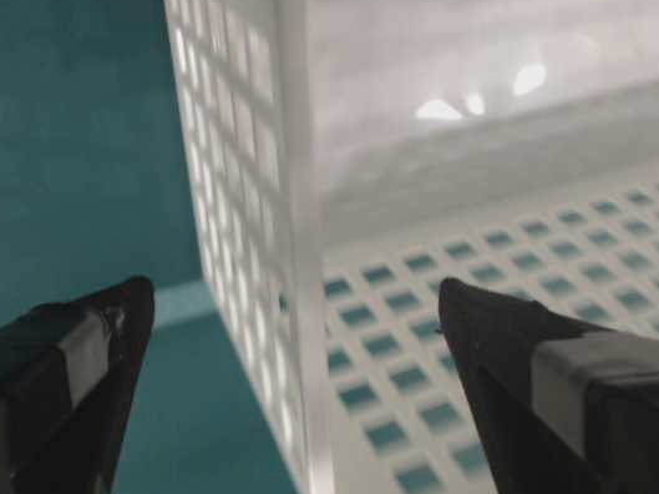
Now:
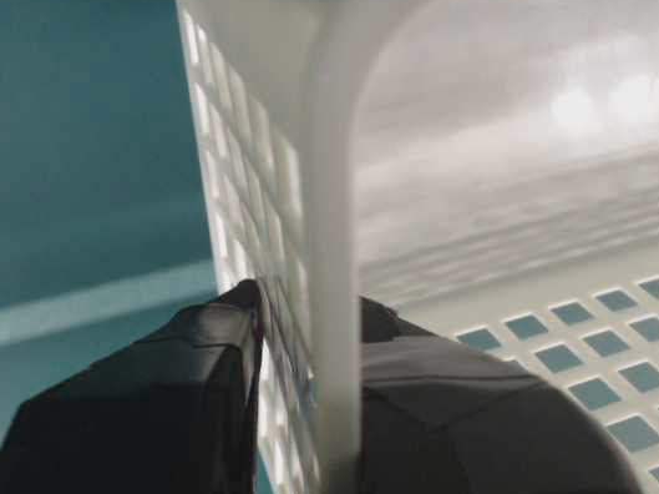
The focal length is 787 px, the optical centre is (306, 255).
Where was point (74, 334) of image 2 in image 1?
hidden
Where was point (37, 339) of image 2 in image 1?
hidden
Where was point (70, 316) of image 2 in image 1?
hidden
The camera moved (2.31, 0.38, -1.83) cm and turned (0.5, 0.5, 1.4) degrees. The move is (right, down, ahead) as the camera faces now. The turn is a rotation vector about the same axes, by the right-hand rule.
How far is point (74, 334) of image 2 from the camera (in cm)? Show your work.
In image 1: hidden, so can't triangulate
Depth by eye ≈ 27.1 cm
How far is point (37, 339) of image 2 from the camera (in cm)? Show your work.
In image 1: hidden, so can't triangulate
Depth by eye ≈ 27.0 cm
